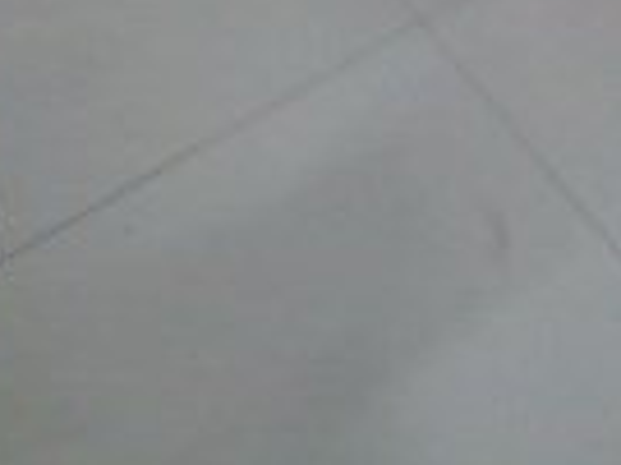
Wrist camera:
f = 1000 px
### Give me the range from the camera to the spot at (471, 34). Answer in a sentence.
The spot at (471, 34) has a depth from the camera of 217 millimetres.

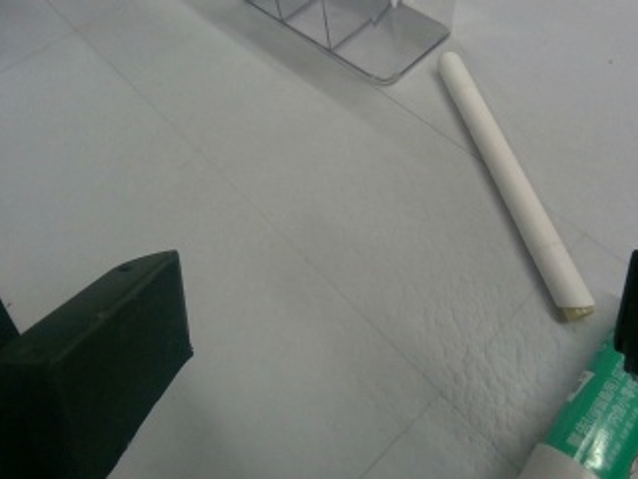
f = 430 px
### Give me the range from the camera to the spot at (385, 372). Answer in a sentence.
The spot at (385, 372) has a depth from the camera of 163 millimetres.

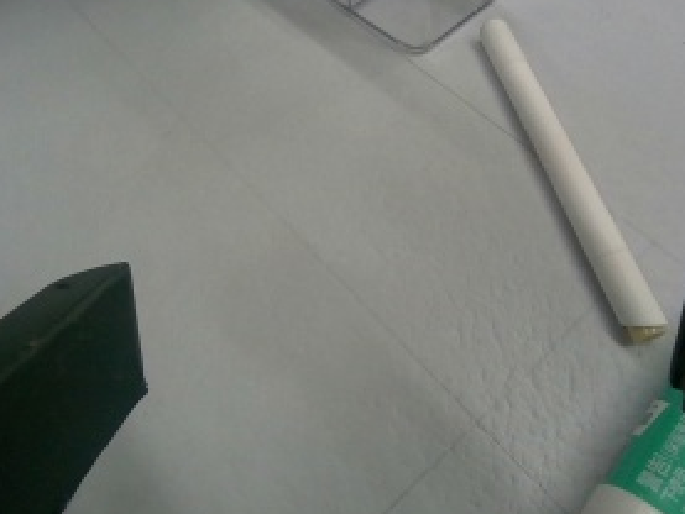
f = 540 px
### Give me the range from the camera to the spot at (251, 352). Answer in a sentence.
The spot at (251, 352) has a depth from the camera of 175 millimetres.

